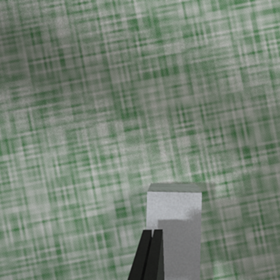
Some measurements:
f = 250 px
In the approach direction, what's the distance between the fingertips and the block?
Answer: 11 millimeters
Give the two-axis move, ignoring depth, that centers the gripper on the block.
Answer: 9 millimeters right / 6 millimeters up
